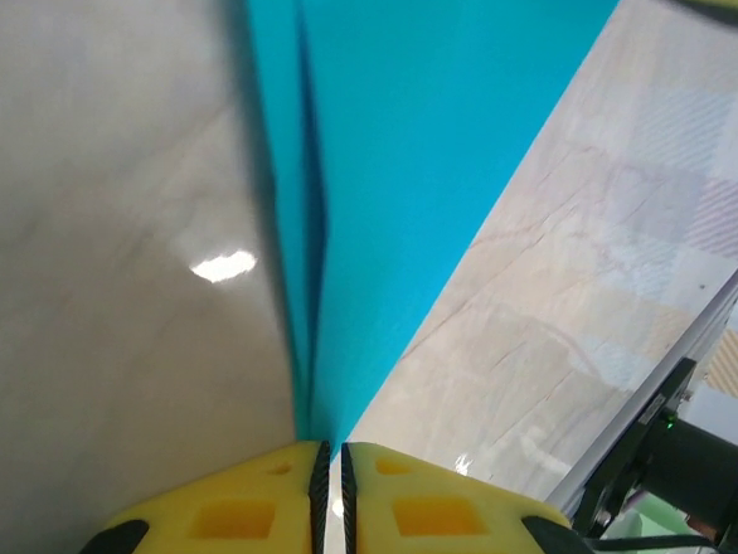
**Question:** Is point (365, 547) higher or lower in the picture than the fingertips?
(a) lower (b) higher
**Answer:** (a) lower

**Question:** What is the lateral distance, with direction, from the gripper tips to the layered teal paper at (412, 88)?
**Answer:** 1.2 centimetres right.

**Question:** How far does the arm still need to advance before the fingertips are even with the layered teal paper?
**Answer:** 1.1 centimetres.

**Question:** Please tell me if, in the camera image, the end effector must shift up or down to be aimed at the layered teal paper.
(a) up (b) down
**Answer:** (a) up

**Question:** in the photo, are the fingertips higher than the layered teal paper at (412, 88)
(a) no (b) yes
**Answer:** (a) no

